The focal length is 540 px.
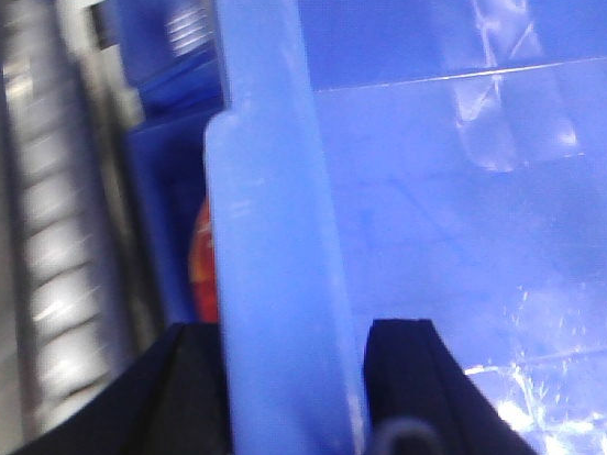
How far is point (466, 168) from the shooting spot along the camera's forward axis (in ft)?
0.960

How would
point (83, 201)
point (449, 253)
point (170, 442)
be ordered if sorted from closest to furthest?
point (170, 442), point (449, 253), point (83, 201)

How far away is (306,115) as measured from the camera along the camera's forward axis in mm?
113

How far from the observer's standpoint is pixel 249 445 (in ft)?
0.286

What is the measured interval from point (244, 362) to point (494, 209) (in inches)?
8.98

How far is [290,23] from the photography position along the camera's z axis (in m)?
0.121

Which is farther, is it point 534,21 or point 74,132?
point 74,132

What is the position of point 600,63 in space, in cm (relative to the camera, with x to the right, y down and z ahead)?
(16.9, -9.4, 31.1)

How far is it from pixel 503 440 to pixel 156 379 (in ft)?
0.164

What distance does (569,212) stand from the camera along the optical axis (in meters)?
0.291

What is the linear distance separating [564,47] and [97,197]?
319 mm

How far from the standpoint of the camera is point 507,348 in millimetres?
273

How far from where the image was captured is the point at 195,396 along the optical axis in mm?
90

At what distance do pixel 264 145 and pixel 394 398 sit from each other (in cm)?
5.3

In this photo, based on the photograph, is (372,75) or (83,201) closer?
(372,75)

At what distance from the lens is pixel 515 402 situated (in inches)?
10.57

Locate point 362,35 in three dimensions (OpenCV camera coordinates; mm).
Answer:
(28, -92, 258)

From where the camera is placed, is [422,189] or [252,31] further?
[422,189]

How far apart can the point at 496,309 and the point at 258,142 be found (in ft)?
0.679

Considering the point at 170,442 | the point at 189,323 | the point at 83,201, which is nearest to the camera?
the point at 170,442

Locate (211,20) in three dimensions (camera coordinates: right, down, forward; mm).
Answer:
(-21, -48, 123)

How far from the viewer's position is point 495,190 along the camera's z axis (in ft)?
0.957

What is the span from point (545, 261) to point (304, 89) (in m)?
0.214
